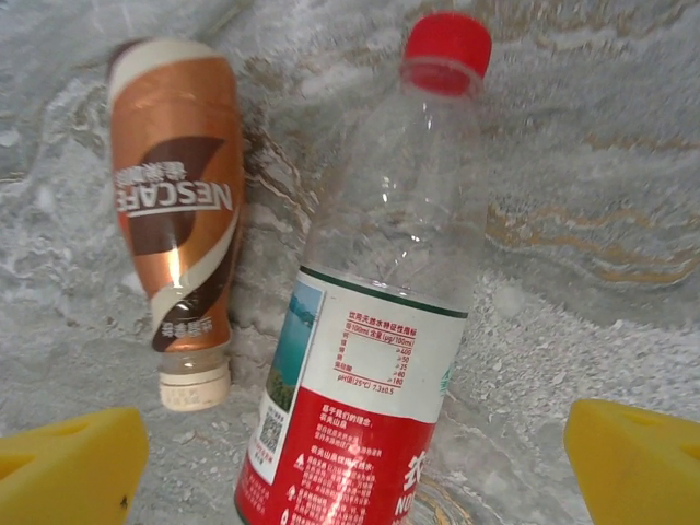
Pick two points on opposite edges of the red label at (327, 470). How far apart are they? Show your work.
True span ~ 4.7 cm
Opposite edges: (281, 457), (413, 495)
Span in pixels = sqrt((413 - 281)**2 + (495 - 457)**2) = 137 px
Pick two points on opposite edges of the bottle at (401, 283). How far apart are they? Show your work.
True span ~ 6.0 cm
Opposite edges: (303, 256), (469, 303)
Span in pixels = sqrt((469 - 303)**2 + (303 - 256)**2) = 173 px
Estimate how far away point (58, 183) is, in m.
0.28
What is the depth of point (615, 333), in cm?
15.9
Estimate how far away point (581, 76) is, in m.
0.17
